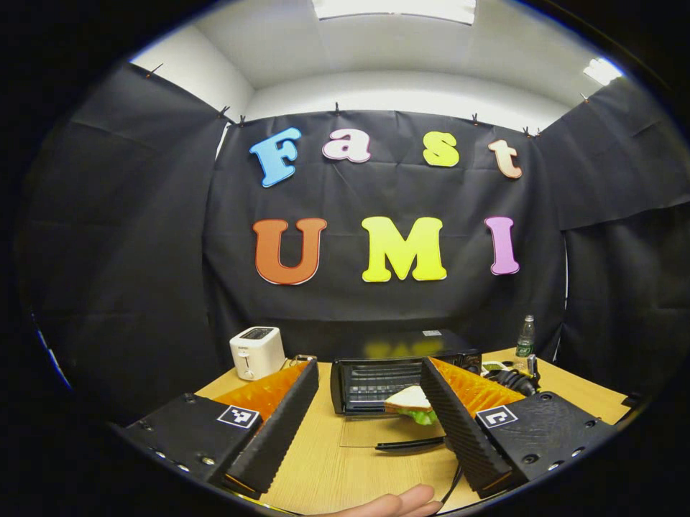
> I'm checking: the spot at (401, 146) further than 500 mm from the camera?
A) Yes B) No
A
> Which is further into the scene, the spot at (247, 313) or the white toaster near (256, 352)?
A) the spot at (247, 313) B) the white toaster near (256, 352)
A
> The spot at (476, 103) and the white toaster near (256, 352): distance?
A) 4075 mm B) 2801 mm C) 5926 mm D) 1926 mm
D
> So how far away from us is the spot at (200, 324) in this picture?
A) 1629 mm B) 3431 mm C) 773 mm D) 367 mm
C
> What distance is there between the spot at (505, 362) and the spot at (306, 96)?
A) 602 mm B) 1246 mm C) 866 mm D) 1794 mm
D
